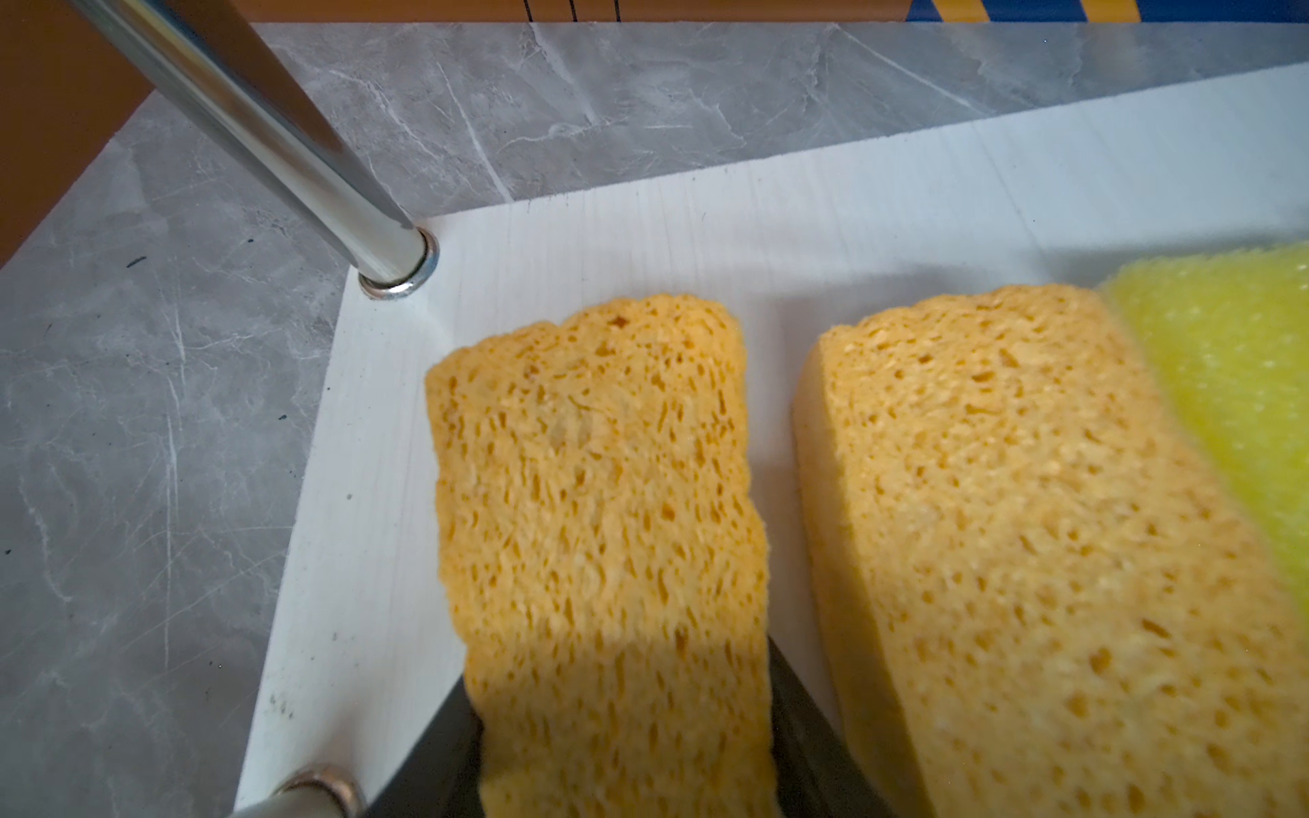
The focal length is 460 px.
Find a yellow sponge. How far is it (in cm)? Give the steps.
Position in the image: (607, 549)
Opposite edges: (441, 577), (766, 553)
Apparent size = √((766 - 441)² + (577 - 553)²) = 326 px
Real size ≈ 5.1 cm
Distance = focal length · real size / apparent size = 460 · 5.1 / 326 = 7.2 cm
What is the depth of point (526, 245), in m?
0.167
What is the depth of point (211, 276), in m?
0.278
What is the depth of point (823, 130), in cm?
26.0
